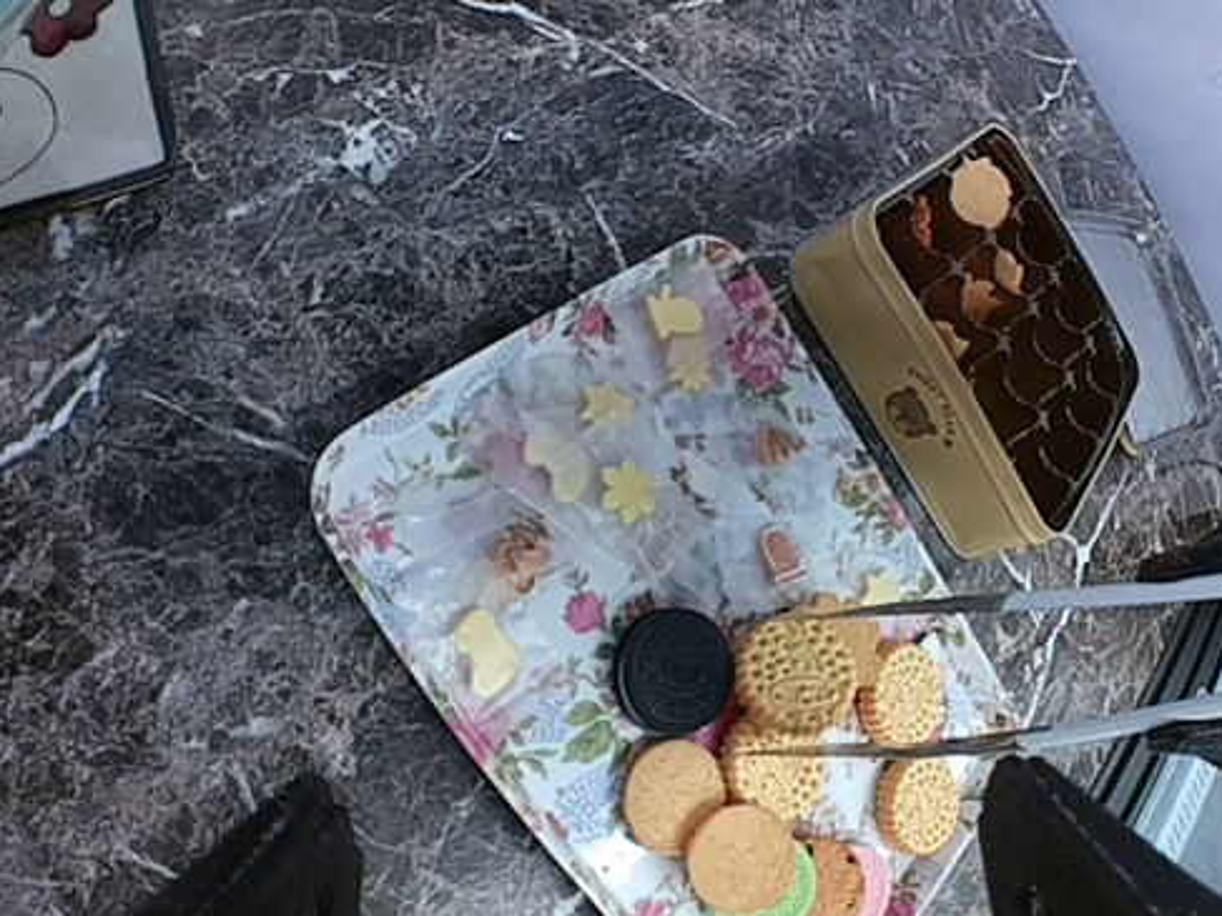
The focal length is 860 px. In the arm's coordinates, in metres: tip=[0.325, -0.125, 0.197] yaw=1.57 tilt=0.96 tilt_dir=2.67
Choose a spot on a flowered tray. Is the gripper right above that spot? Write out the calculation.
Flowered tray: pixel (415, 488)
Where the gripper would land: (344, 745)
Offset right in the image ≈ 0.018 m
Offset up in the image ≈ 0.085 m
Image right, in the arm's axes = (cos(yaw), sin(yaw)) = (cos(1.57), sin(1.57)) = (0.001, 1.000)
Image up, in the arm's axes = (-sin(yaw), cos(yaw)) = (-1.000, 0.001)
Move = offset right * image right + offset up * image up = 0.018 * (0.001, 1.000) + 0.085 * (-1.000, 0.001) = (-0.085, 0.018) m
Goal = tip + move = (0.325, -0.125) + (-0.085, 0.018) = (0.240, -0.107) m
Length of the move = sqrt((-0.085)^2 + 0.018^2) = 0.087 m
Lined up (within 0.02 m)? 0.087 >= 0.02, so no
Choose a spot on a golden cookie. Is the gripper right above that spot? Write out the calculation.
Golden cookie: pixel (738, 852)
Where the gripper would land: (344, 745)
Offset right in the image ≈ 0.135 m
Offset up in the image ≈ -0.039 m
Image right, in the arm's axes = (cos(yaw), sin(yaw)) = (cos(1.57), sin(1.57)) = (0.001, 1.000)
Image up, in the arm's axes = (-sin(yaw), cos(yaw)) = (-1.000, 0.001)
Move = offset right * image right + offset up * image up = 0.135 * (0.001, 1.000) + (-0.039) * (-1.000, 0.001) = (0.039, 0.135) m
Goal = tip + move = (0.325, -0.125) + (0.039, 0.135) = (0.364, 0.010) m
Length of the move = sqrt(0.039^2 + 0.135^2) = 0.141 m
Lined up (within 0.02 m)? 0.141 >= 0.02, so no
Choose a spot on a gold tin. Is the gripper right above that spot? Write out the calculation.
Gold tin: pixel (1052, 367)
Where the gripper would land: (344, 745)
Offset right in the image ≈ 0.326 m
Offset up in the image ≈ 0.174 m
Image right, in the arm's axes = (cos(yaw), sin(yaw)) = (cos(1.57), sin(1.57)) = (0.001, 1.000)
Image up, in the arm's axes = (-sin(yaw), cos(yaw)) = (-1.000, 0.001)
Move = offset right * image right + offset up * image up = 0.326 * (0.001, 1.000) + 0.174 * (-1.000, 0.001) = (-0.174, 0.326) m
Goal = tip + move = (0.325, -0.125) + (-0.174, 0.326) = (0.151, 0.201) m
Length of the move = sqrt((-0.174)^2 + 0.326^2) = 0.370 m
Lined up (within 0.02 m)? 0.370 >= 0.02, so no
